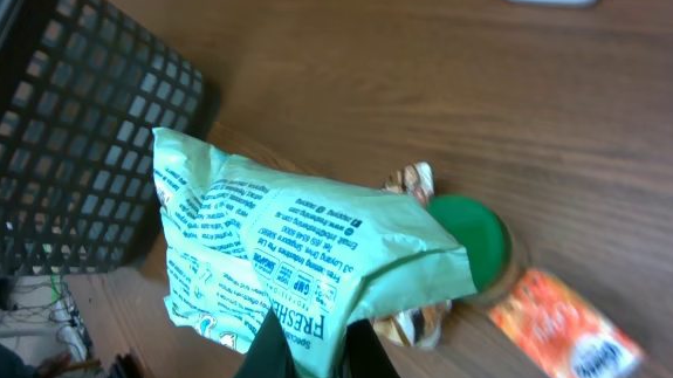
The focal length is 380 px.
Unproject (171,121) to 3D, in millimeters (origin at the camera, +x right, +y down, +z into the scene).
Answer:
(-236, -97, 536)

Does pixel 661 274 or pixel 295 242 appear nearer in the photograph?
pixel 295 242

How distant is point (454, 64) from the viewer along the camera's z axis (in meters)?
0.378

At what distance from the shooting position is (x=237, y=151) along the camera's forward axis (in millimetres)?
540

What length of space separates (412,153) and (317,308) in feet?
1.056

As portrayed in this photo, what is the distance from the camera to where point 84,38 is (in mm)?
415

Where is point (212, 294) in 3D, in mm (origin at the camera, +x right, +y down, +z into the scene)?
(-33, 28, 100)

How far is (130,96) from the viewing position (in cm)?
47.8

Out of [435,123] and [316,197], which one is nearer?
[316,197]

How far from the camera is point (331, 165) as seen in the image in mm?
434

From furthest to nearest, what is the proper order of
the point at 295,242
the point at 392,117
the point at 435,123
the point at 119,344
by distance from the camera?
the point at 119,344 → the point at 392,117 → the point at 435,123 → the point at 295,242

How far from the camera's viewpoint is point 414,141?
1.248 ft

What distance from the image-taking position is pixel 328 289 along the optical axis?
0.235ft

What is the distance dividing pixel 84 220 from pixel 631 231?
0.592 meters

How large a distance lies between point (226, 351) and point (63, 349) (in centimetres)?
237.0

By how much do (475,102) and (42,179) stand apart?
1.616 ft

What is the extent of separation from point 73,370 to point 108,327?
71.92 inches

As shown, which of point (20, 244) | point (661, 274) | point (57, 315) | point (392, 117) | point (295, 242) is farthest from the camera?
point (57, 315)

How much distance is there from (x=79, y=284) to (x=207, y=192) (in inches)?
30.86

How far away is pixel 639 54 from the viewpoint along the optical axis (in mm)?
290

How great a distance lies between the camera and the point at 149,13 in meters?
0.885

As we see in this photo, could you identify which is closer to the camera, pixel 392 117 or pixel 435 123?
pixel 435 123

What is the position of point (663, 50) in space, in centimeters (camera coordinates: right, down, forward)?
(24.2, -10.2, 28.1)
